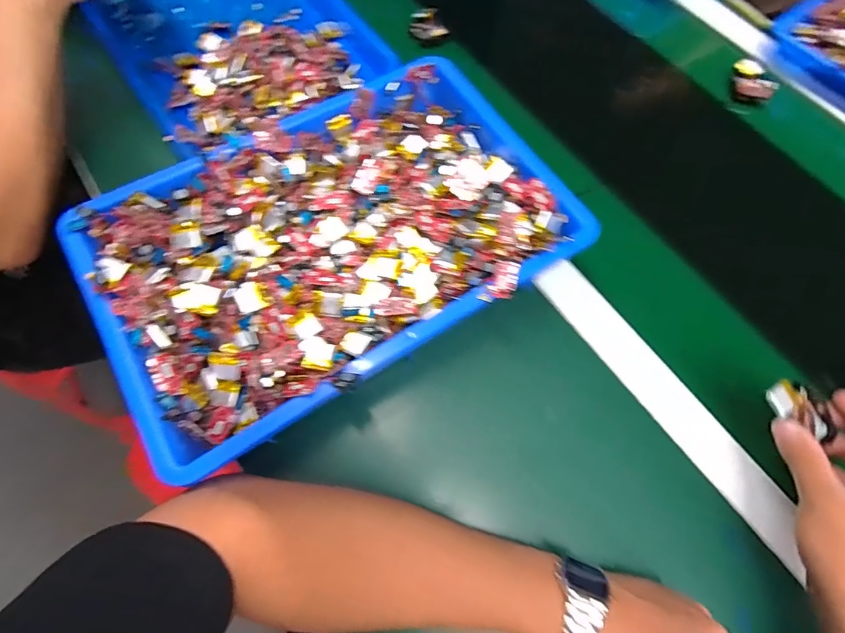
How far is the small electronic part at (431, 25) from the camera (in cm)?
53.8
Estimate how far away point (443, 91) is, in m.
0.35
